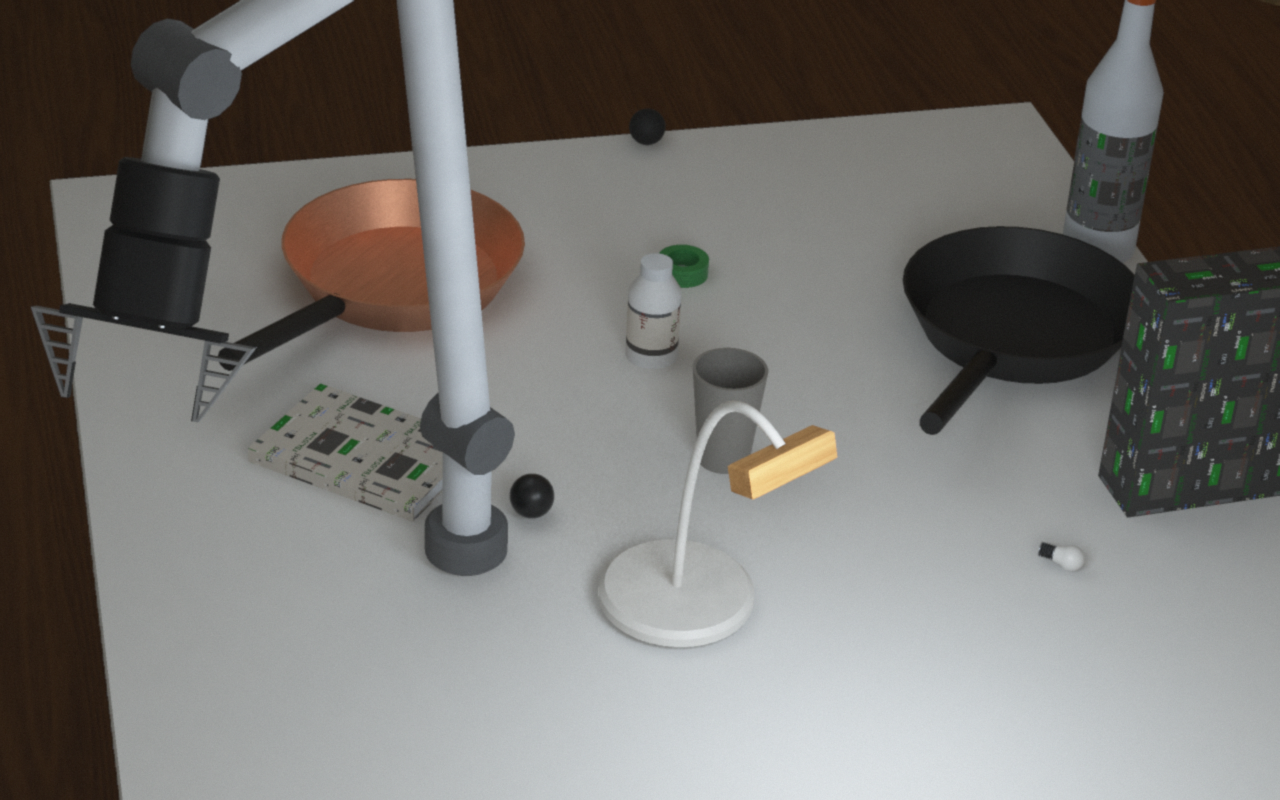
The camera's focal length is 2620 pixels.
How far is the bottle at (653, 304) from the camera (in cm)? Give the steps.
Physical size ~ 11.2 cm
Edge pixels: (650, 368), (657, 254)
Apparent size = sqrt((657 - 650)**2 + (368 - 254)**2) = 114 px
Depth = focal length * physical size / apparent size = 2620 * 11.2 / 114 = 257.4 cm
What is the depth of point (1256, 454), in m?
2.346
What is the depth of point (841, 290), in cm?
263.5
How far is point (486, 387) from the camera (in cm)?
215.3
